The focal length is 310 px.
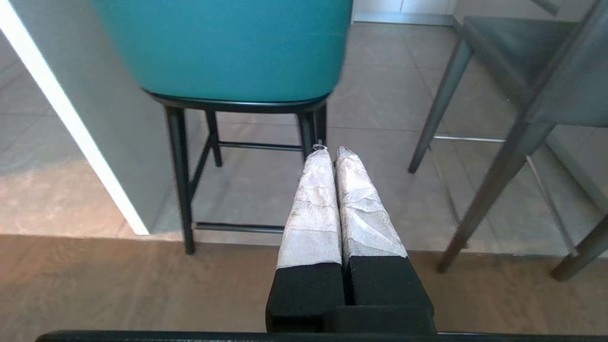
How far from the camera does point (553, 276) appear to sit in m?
0.915

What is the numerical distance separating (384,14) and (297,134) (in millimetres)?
1448

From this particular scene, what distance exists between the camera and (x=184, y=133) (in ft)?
2.165

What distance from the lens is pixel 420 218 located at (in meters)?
1.052

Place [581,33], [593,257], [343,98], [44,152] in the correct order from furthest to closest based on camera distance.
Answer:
[343,98], [44,152], [593,257], [581,33]

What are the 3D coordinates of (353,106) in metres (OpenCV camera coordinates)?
(0.236, -0.332, 1.513)

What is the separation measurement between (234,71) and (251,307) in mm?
635

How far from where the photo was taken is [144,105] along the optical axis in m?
0.907

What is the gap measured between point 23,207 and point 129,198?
1.661 feet

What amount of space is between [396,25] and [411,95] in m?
0.925

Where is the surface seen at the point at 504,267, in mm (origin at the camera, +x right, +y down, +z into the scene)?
(609, 282, 934)

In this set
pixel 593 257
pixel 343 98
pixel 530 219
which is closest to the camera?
pixel 593 257

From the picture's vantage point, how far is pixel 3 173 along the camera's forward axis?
113.6 centimetres

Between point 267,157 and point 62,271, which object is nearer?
point 62,271

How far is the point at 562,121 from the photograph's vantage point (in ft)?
1.769

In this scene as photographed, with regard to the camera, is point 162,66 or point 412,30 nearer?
point 162,66

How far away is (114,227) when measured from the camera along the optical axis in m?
0.990

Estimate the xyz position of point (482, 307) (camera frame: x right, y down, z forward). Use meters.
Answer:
(0.495, 0.369, 0.852)

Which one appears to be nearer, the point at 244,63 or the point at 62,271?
the point at 244,63

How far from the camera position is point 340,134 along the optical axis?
1362mm

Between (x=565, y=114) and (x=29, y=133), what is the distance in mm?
1797

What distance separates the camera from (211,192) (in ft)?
3.625

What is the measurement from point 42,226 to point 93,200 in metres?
0.157
